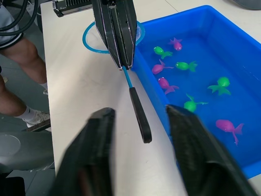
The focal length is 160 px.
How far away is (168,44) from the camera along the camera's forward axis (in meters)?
0.346

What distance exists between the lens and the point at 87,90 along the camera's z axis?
326mm

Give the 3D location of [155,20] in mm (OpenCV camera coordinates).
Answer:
(48, -146, 303)

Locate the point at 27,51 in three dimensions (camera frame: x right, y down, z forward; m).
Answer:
(-0.546, -0.240, 0.840)

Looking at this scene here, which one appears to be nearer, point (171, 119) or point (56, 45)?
point (171, 119)

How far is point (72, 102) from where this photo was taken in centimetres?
31.3

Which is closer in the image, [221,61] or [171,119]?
[171,119]

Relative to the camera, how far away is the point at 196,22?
33.1cm

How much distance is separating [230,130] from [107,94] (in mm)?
214

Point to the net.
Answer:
(138,112)

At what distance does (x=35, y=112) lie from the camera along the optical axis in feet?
3.114

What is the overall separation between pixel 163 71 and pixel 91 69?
0.158 m

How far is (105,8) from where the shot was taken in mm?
120

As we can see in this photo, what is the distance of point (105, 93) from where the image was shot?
31.8 centimetres

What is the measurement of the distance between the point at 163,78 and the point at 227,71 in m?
0.127

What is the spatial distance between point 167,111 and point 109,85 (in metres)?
0.243

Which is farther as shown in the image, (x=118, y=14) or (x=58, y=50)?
(x=58, y=50)

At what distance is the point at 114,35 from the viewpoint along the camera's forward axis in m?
0.122
